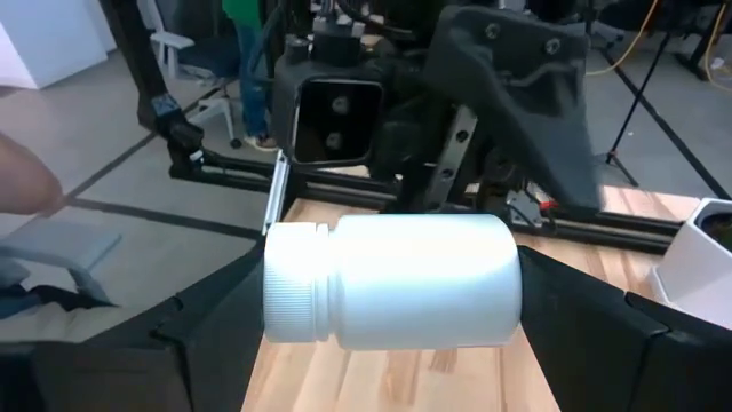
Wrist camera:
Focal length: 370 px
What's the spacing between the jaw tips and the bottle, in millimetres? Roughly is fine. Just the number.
12
